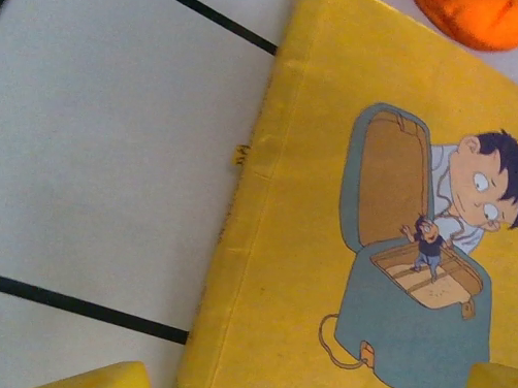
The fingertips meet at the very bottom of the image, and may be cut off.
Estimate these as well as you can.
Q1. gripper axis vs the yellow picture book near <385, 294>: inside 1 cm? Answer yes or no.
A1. No

